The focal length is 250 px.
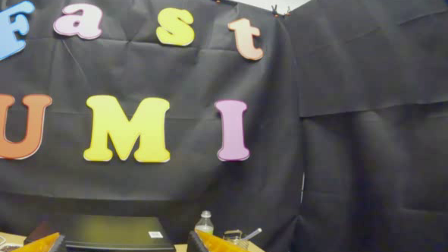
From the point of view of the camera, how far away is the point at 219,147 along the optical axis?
1095 mm

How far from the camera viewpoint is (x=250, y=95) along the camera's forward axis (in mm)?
1228

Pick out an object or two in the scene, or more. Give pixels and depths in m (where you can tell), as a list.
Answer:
- small bottle (205,221): 0.714 m
- glass jar (234,237)

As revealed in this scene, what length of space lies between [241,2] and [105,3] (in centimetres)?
81.6

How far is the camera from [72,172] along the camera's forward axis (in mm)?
793

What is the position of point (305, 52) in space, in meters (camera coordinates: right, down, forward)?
(0.508, -0.473, 1.344)

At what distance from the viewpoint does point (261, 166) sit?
119.3 cm

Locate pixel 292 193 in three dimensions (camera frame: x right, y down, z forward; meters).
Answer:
(0.383, 0.382, 1.237)

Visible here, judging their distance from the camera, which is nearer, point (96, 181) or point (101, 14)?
point (96, 181)

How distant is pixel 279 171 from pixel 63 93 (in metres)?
1.08

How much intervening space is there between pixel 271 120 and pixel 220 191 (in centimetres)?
47.9

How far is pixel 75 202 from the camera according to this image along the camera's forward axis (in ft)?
2.51

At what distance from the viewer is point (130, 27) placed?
3.449ft

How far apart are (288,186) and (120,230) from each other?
0.94 metres

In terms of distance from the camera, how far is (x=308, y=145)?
1.27m

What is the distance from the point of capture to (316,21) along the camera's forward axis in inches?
49.64

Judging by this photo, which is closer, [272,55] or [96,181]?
[96,181]

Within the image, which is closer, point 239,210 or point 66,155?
point 66,155
